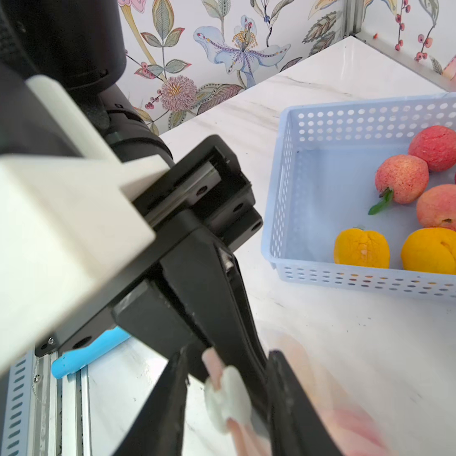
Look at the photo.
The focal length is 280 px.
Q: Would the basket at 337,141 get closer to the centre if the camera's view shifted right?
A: yes
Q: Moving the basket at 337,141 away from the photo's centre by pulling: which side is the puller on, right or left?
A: right
